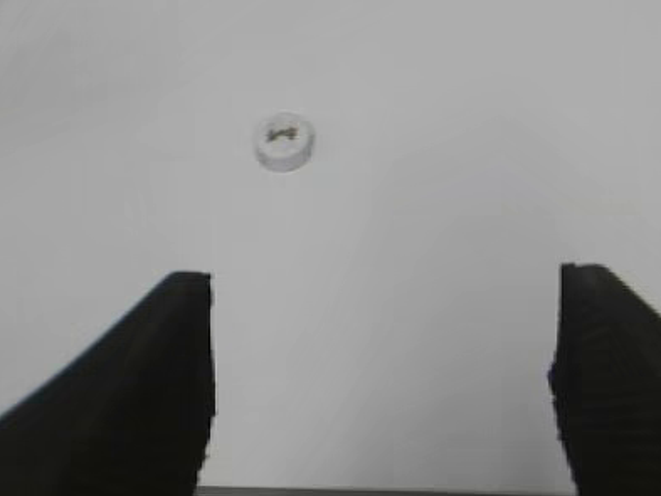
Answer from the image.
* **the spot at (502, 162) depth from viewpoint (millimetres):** 416
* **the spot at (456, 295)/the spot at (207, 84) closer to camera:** spot at (456, 295)
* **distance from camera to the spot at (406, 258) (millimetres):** 392
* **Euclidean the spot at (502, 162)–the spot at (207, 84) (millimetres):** 164
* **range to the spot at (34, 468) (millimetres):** 78
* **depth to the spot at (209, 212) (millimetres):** 409
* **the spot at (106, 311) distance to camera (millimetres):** 384
